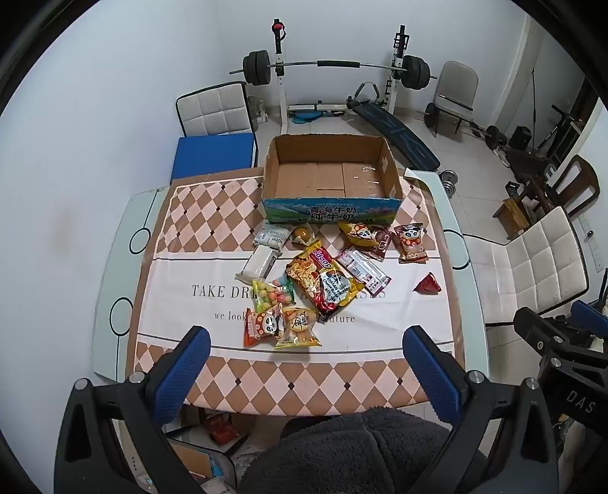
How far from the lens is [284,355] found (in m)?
0.47

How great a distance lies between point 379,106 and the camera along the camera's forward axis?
1.75 meters

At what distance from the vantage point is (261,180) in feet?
2.23

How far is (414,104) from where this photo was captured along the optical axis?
1887 millimetres

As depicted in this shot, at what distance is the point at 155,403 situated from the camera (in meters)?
0.06

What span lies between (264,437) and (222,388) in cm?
72.8

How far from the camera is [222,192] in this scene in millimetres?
668

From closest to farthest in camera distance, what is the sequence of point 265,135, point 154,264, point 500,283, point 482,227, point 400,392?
point 400,392
point 154,264
point 500,283
point 482,227
point 265,135

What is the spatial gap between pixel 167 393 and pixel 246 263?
0.47m

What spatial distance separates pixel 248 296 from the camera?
20.73 inches

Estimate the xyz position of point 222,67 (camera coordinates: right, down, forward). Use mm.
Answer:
(-706, -1608, 1363)

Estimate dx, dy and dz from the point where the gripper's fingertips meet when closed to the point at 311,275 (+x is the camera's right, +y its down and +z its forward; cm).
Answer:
(1.2, 0.1, 37.5)

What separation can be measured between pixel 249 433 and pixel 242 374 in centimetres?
75.4

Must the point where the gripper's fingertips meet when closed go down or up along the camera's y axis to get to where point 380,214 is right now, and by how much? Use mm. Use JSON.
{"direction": "up", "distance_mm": 144}

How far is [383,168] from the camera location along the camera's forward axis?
0.63m

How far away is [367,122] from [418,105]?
69.0 centimetres

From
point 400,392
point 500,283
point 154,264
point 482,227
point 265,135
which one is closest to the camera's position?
point 400,392

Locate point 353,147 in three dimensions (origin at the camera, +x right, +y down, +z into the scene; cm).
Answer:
(14.1, -33.3, 63.3)

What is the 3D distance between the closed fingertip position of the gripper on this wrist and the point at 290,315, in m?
0.37

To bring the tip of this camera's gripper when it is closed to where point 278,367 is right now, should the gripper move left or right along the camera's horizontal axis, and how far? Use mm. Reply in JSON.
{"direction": "left", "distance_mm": 60}

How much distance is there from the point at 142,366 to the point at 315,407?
1.473ft

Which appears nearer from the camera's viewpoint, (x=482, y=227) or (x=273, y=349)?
(x=273, y=349)

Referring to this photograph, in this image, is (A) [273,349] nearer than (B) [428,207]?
Yes

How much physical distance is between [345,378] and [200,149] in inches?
46.85

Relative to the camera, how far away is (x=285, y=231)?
567mm

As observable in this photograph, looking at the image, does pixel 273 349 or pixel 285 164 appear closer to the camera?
pixel 273 349

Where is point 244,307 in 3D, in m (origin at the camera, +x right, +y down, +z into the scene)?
(-0.143, 0.113, 0.513)
